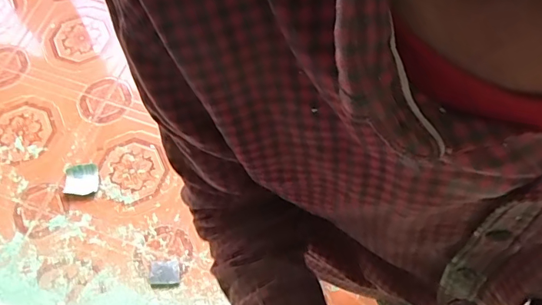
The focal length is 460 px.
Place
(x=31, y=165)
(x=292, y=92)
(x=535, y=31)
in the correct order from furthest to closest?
1. (x=31, y=165)
2. (x=292, y=92)
3. (x=535, y=31)

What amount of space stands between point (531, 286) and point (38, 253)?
4.426 feet

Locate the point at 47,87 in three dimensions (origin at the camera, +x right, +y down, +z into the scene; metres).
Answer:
(-0.783, -0.226, 1.584)

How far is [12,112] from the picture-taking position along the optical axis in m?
1.55

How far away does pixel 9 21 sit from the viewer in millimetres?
1803

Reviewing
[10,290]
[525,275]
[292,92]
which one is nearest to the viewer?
[292,92]

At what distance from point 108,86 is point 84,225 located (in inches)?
19.84

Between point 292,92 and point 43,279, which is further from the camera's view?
point 43,279

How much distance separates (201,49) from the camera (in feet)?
0.61

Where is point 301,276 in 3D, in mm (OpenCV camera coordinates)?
(23, 93, 343)

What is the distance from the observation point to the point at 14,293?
1.27m

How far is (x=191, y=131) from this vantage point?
0.798 feet

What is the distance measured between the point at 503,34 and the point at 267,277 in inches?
9.35

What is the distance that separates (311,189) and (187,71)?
0.353 feet

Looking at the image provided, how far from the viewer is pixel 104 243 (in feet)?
4.41

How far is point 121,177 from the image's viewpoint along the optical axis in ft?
4.65

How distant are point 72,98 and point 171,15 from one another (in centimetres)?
153.2

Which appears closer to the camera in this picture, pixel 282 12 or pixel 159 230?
pixel 282 12

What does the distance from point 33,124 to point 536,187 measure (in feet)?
5.26

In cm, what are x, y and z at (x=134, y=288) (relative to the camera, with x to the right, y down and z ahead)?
(-38.4, 38.2, 127.6)

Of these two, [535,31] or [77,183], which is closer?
[535,31]

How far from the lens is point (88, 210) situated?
1375 millimetres

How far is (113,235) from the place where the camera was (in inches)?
53.23
